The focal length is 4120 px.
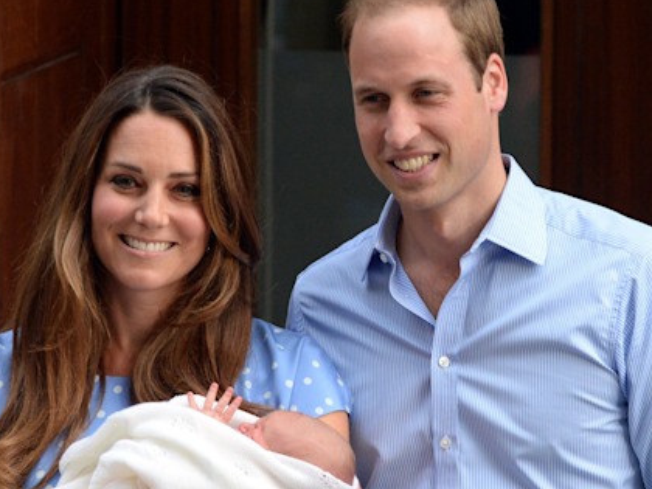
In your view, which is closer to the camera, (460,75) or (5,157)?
(460,75)

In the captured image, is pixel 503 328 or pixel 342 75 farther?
pixel 342 75

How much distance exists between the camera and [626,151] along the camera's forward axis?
9.26 metres

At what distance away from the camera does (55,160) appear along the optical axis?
29.2ft

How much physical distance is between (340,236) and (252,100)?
41cm

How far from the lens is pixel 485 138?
628 centimetres

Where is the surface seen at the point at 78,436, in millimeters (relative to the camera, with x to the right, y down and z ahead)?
(-373, 290, 6203)

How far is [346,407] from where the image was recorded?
20.8ft

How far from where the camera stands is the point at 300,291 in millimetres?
6793

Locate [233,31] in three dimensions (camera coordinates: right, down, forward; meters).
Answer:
(-0.21, -0.48, 9.36)

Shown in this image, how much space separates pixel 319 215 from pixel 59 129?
0.78 metres

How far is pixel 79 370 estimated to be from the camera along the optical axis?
6289 millimetres

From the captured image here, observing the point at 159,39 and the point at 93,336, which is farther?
the point at 159,39

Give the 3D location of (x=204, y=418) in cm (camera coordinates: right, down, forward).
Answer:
(-17, 24, 579)

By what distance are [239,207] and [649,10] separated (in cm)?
312

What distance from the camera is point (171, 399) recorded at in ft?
19.8

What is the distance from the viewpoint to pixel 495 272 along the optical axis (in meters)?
6.30

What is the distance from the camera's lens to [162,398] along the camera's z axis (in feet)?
20.4

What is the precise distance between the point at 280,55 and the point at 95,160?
3181 mm

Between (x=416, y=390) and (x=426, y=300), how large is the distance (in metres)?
0.16

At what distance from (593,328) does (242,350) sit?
56 centimetres
